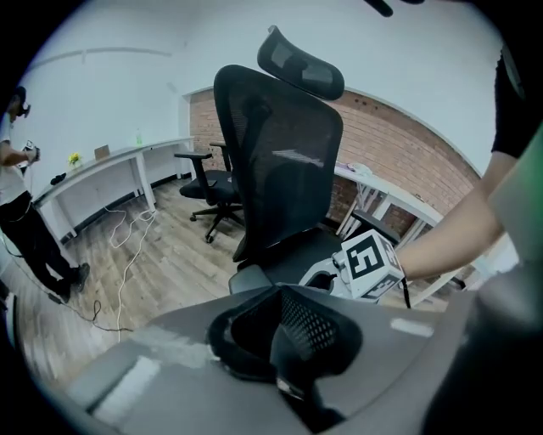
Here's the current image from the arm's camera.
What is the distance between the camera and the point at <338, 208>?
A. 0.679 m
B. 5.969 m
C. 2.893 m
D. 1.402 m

D

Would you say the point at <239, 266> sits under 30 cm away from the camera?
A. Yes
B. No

B

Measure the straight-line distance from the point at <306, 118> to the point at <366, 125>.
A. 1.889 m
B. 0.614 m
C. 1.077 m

C

